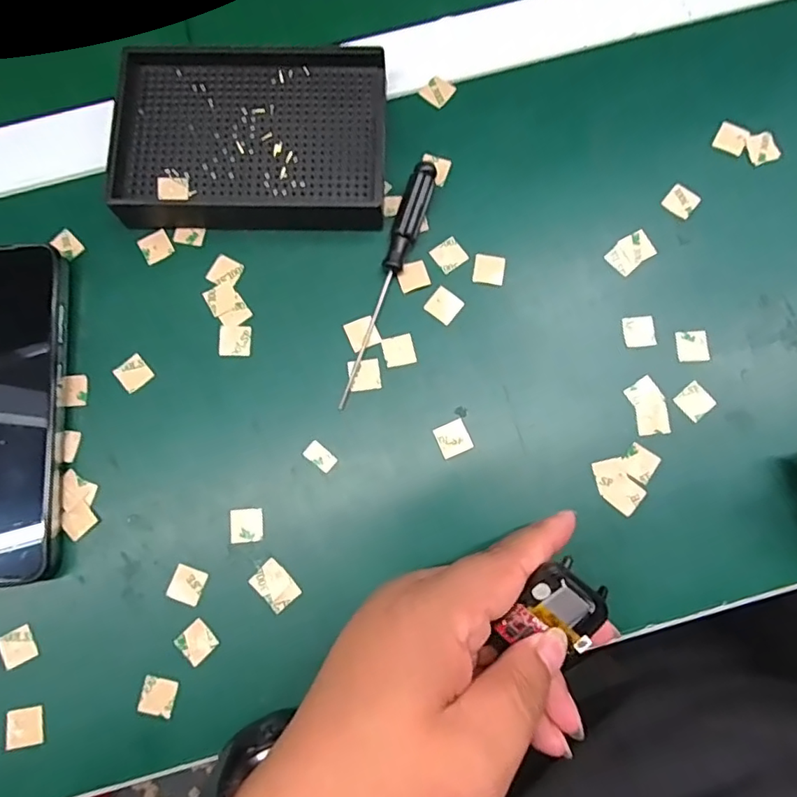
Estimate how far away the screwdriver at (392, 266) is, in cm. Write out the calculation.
Edge pixels: (430, 160), (339, 409)
Real size across the view ≈ 13.4 cm
Size in pixels = √((430 − 339)² + (409 − 160)²) = 265 px
Focal length ≈ 550 px
Distance from the camera = focal length × real size ÷ size in pixels = 550 × 13.4 ÷ 265 = 27.8 cm
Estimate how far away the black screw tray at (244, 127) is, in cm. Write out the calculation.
Edge pixels: (109, 139), (385, 143)
Real size across the view ≈ 14.5 cm
Size in pixels = √((385 − 109)² + (143 − 139)²) = 276 px
Distance from the camera = focal length × real size ÷ size in pixels = 550 × 14.5 ÷ 276 = 28.9 cm
